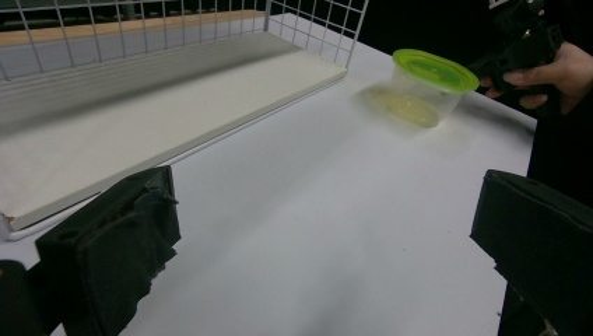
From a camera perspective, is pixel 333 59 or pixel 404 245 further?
pixel 333 59

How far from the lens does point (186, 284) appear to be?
171 millimetres

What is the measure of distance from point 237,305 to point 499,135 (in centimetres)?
40.1

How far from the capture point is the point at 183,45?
37.9 centimetres

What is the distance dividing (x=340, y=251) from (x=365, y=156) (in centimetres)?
12.1

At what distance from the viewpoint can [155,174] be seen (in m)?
0.08

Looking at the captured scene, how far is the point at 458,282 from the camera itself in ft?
0.68

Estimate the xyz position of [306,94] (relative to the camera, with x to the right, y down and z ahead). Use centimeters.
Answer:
(1.2, -8.9, 36.7)

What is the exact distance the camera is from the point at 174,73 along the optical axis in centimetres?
32.2

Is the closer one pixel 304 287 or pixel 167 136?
pixel 304 287

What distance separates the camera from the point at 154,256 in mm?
76

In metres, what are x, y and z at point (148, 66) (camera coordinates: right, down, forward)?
(-0.158, -0.109, 0.323)

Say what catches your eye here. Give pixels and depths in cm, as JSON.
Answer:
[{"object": "green-lidded tub", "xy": [428, 84], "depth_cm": 32.9}]

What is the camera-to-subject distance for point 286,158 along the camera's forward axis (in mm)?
273

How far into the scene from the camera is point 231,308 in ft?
0.54

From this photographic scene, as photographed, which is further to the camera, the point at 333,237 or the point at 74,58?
the point at 74,58

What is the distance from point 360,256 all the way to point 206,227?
0.11 meters

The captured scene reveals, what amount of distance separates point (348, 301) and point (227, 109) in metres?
0.20
